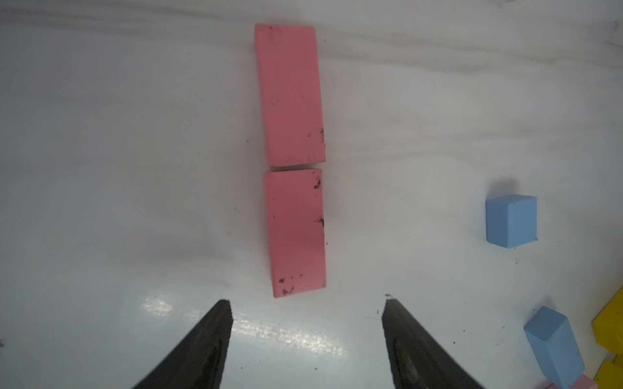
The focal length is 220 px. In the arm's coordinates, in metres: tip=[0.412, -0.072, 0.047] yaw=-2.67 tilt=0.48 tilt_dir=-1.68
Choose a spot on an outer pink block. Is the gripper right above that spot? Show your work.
Outer pink block: pixel (290, 94)
Where the gripper would land: (299, 292)
Error right in the image: about -0.004 m
Error up in the image: about 0.091 m
Image right, in the arm's axes = (cos(yaw), sin(yaw)) = (cos(-2.67), sin(-2.67)) = (-0.891, -0.454)
Image up, in the arm's axes = (-sin(yaw), cos(yaw)) = (0.454, -0.891)
Move = error right * image right + error up * image up = -0.004 * (-0.891, -0.454) + 0.091 * (0.454, -0.891) = (0.045, -0.079) m
Goal = tip + move = (0.412, -0.072) + (0.045, -0.079) = (0.457, -0.151) m
Length of the move = sqrt(0.045^2 + (-0.079)^2) = 0.091 m
Lined up (within 0.02 m)? 0.091 >= 0.02, so no
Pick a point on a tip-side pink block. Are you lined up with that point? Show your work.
Tip-side pink block: pixel (297, 232)
Where the gripper would land: (299, 292)
Error right in the image: about -0.001 m
Error up in the image: about 0.029 m
Image right, in the arm's axes = (cos(yaw), sin(yaw)) = (cos(-2.67), sin(-2.67)) = (-0.891, -0.454)
Image up, in the arm's axes = (-sin(yaw), cos(yaw)) = (0.454, -0.891)
Move = error right * image right + error up * image up = -0.001 * (-0.891, -0.454) + 0.029 * (0.454, -0.891) = (0.014, -0.025) m
Goal = tip + move = (0.412, -0.072) + (0.014, -0.025) = (0.426, -0.097) m
Length of the move = sqrt(0.014^2 + (-0.025)^2) = 0.029 m
Lined up (within 0.02 m)? 0.029 >= 0.02, so no
